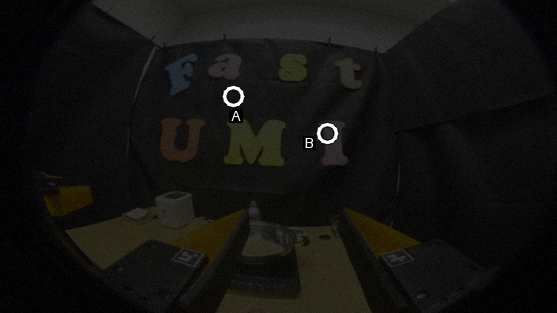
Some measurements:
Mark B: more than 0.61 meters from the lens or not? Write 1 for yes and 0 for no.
1
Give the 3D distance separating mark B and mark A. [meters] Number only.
0.69
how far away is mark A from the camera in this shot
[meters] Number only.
1.13
